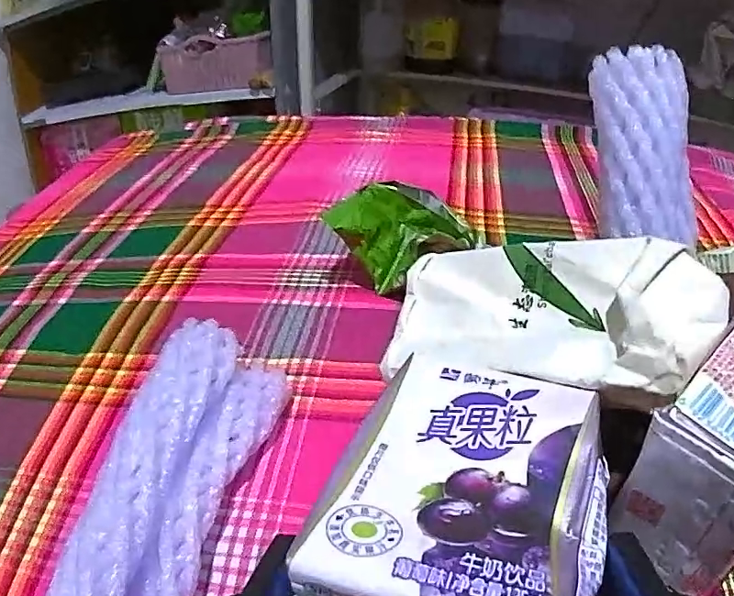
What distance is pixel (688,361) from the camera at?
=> Depth: 11.5 cm.
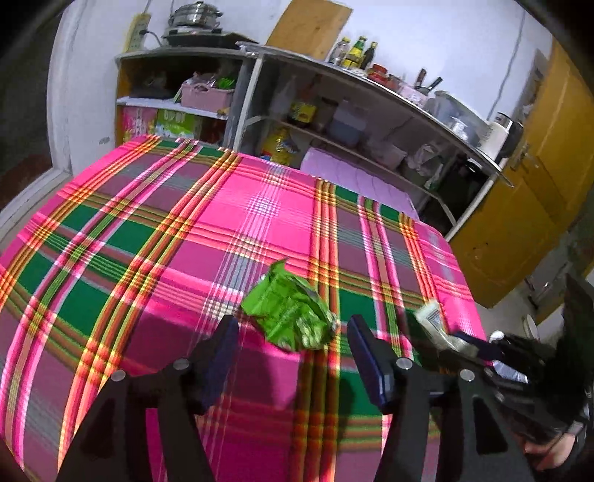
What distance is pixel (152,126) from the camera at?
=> Depth: 79.9 cm.
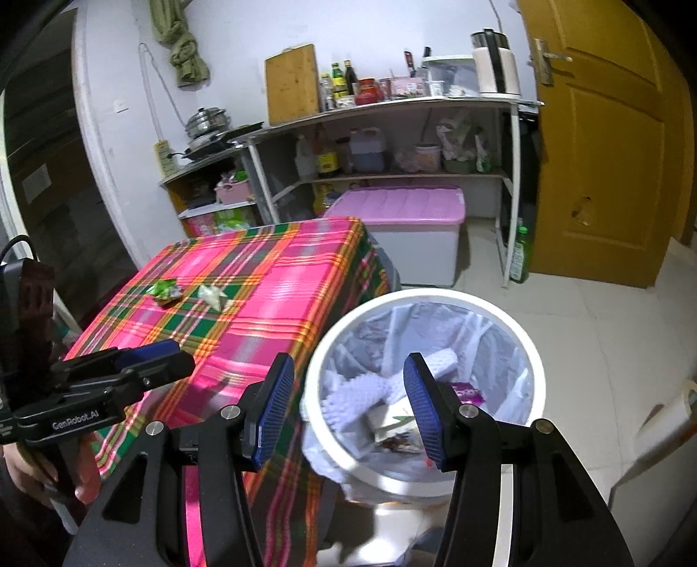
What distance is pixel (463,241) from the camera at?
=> Depth: 127.1 cm.
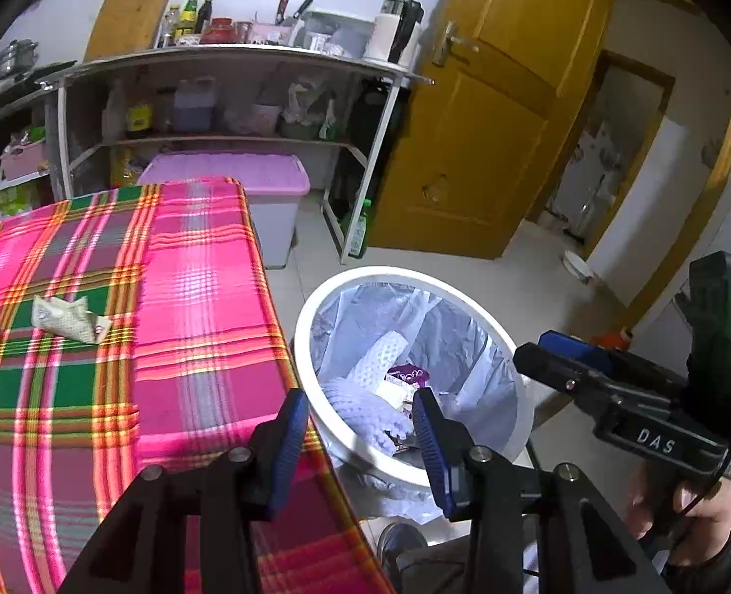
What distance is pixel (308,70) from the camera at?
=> Depth: 79.8 cm.
